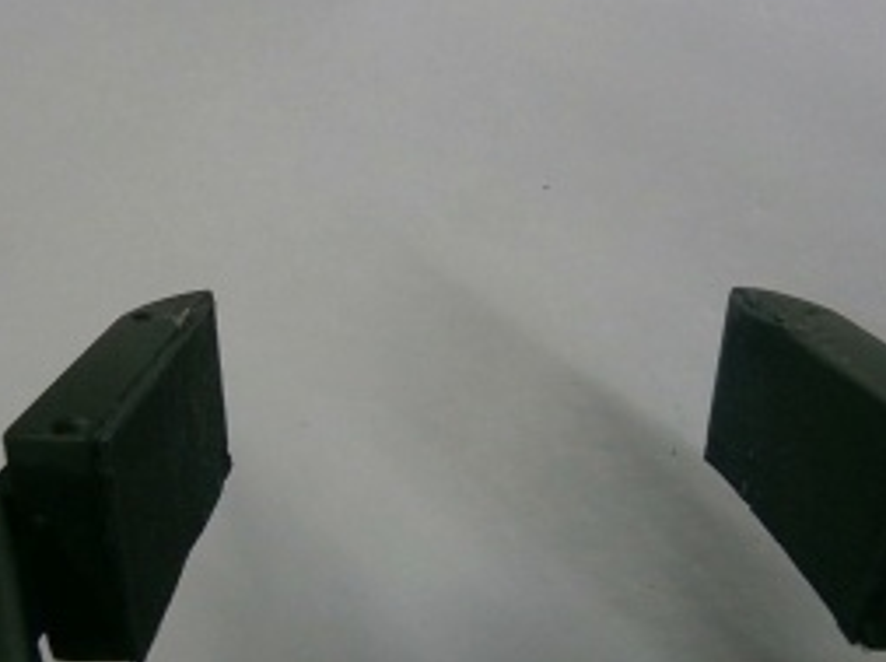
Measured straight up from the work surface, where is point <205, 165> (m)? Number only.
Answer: 0.000
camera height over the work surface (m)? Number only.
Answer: 0.129
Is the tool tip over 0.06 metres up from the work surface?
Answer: no
